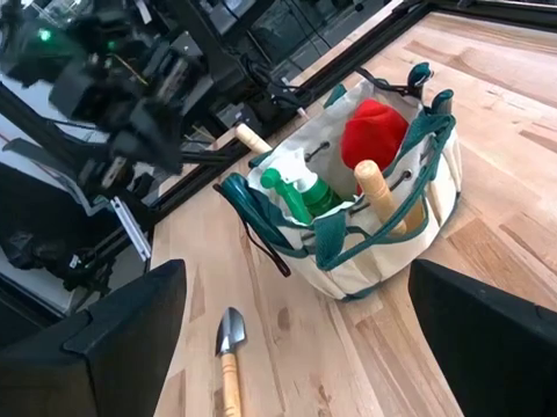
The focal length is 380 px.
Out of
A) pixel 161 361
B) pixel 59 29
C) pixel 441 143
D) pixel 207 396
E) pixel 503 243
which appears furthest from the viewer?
pixel 207 396

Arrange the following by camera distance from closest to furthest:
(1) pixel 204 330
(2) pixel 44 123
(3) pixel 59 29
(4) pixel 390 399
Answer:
(4) pixel 390 399 < (3) pixel 59 29 < (1) pixel 204 330 < (2) pixel 44 123

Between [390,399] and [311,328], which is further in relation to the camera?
[311,328]

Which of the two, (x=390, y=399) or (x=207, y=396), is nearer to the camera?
(x=390, y=399)

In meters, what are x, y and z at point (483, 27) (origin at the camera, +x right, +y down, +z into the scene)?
(0.316, -0.280, 0.580)

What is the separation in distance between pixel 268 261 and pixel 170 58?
0.290 metres

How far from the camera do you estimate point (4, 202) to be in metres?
2.640

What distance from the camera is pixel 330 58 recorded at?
2.738 ft

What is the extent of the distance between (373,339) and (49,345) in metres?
0.343

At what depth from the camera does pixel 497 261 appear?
33.7cm

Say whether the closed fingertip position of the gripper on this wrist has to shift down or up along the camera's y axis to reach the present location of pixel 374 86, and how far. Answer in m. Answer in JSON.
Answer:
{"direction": "up", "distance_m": 0.135}

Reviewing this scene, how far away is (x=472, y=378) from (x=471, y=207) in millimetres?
347

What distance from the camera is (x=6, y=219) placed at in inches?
102.40

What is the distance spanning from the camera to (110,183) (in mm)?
431

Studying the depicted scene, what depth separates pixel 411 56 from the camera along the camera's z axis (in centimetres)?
65.6

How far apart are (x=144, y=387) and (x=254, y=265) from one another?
0.466m

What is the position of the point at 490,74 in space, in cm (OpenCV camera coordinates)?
(28.2, -17.9, 50.2)

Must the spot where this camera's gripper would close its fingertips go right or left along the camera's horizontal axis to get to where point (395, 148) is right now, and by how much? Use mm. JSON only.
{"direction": "right", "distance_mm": 89}

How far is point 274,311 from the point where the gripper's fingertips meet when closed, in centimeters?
36.8

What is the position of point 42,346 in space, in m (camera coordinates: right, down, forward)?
(-0.037, 0.022, 0.058)

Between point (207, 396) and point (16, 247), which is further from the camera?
point (16, 247)

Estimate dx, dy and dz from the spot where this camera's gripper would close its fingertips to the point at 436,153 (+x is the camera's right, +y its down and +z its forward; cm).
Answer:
(10.8, -5.9, 16.7)

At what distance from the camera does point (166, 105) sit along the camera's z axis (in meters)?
0.396

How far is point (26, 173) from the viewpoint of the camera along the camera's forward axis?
290.9 cm

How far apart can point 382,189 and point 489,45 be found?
1.420ft

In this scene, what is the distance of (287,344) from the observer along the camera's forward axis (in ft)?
1.368

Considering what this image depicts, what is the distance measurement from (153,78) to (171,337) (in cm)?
35.4
